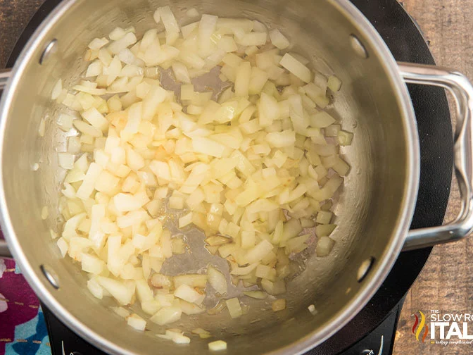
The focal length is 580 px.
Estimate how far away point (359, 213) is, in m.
0.387
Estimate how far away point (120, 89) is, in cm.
39.1
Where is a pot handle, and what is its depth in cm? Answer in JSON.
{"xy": [462, 154], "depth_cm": 32.4}
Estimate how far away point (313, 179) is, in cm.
39.1
